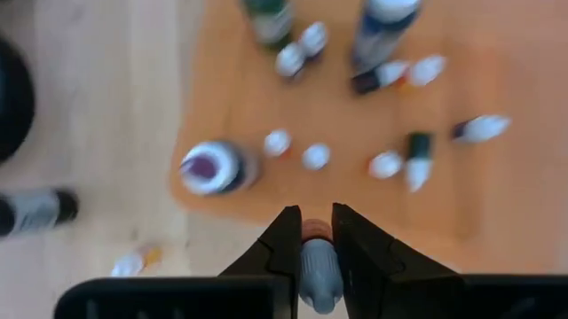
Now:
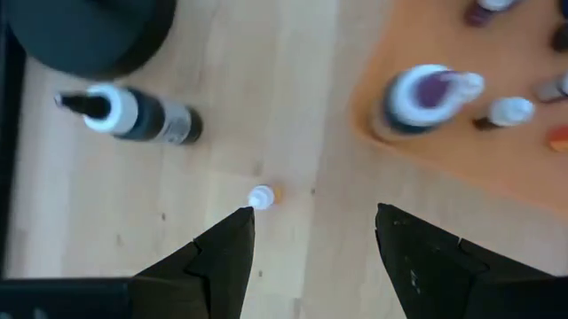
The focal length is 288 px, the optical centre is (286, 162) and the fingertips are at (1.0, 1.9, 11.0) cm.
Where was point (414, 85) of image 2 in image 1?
[192, 166]
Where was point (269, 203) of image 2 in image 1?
[139, 267]
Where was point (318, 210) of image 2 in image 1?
[194, 260]
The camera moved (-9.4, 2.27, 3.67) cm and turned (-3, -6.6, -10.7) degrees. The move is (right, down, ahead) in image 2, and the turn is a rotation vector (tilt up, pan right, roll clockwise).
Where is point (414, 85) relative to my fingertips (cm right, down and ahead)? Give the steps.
Match in image 1: (192, 166)
Lens distortion: small
Without the rotation = (192, 166) rotated by (3, 6.6, 10.7) degrees = (229, 137)
Parallax in x = 229 - 414 = -185 px
Pixels from centre = 229 - 286 = -57 px
Depth = (focal length · move right - pixels from centre · move ahead) / parallax = (288 · (-9.4) - (-57) · 3.67) / (-185) = (-2707.2 - (-209.19)) / (-185) = -2498.01 / (-185) = 13.5 cm
Right of the camera = (x - centre x) · depth / focal length = (414 - 286) · 13.5 / 288 = 6.0 cm
Down from the camera = (y - centre y) · depth / focal length = (85 - 162) · 13.5 / 288 = -3.6 cm
From the fingertips = (right, down, depth) - fingertips = (6.0, -3.6, 13.5) - (1.0, 1.9, 11.0) = (5.0, -5.5, 2.5) cm
Between the fingers? no
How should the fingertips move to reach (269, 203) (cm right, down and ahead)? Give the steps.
Match in image 1: (139, 267)
Lens distortion: small
Without the rotation = (139, 267) rotated by (3, 6.6, 10.7) degrees = (166, 221)
Parallax in x = 166 - 269 = -103 px
Pixels from centre = 166 - 286 = -120 px
Depth = (focal length · move right - pixels from centre · move ahead) / parallax = (288 · (-9.4) - (-120) · 3.67) / (-103) = (-2707.2 - (-440.4)) / (-103) = -2266.8 / (-103) = 22.0 cm
Right of the camera = (x - centre x) · depth / focal length = (269 - 286) · 22.0 / 288 = -1.3 cm
Down from the camera = (y - centre y) · depth / focal length = (203 - 162) · 22.0 / 288 = 3.1 cm
From the fingertips = (right, down, depth) - fingertips = (-1.3, 3.1, 22.0) - (1.0, 1.9, 11.0) = (-2.3, 1.2, 11.0) cm
Between the fingers? no
